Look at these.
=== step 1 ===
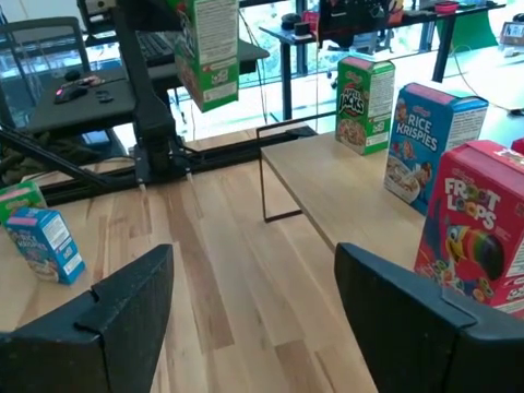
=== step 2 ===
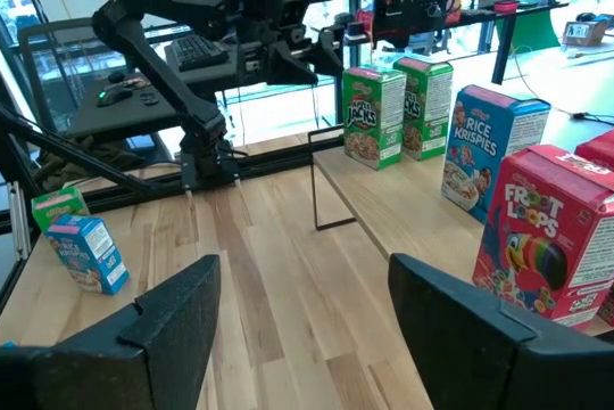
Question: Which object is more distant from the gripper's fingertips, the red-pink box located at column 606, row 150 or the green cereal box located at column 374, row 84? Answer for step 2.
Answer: The green cereal box.

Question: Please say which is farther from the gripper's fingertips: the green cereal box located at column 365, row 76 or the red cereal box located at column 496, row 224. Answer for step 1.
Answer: The green cereal box.

